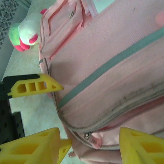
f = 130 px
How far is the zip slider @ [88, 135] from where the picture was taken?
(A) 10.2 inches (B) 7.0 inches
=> B
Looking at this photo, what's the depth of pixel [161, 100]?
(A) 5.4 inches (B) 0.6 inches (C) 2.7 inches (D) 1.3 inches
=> A
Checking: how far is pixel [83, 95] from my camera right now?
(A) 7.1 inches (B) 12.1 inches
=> A
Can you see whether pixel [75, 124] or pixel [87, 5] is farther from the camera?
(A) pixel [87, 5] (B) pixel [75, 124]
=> A
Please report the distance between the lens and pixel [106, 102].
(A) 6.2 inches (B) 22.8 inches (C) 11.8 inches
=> A
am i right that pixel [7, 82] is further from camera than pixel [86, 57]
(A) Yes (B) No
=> B
